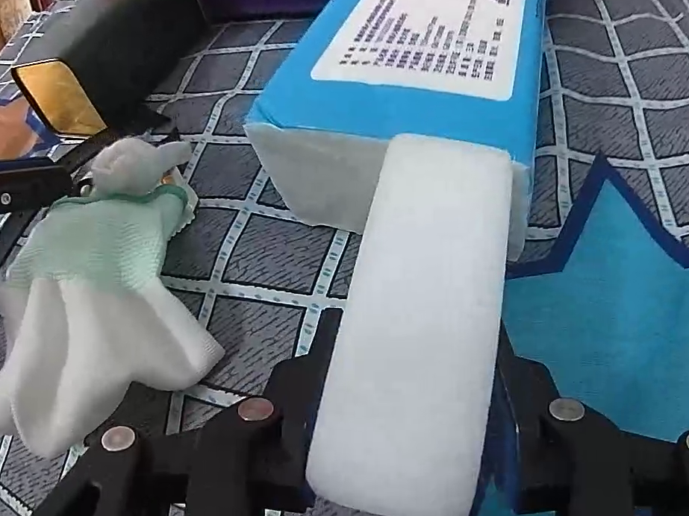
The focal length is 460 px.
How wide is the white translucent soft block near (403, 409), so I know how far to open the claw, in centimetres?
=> 3.0
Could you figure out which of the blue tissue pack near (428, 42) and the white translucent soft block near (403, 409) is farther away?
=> blue tissue pack
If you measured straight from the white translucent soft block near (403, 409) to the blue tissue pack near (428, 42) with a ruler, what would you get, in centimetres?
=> 11.5
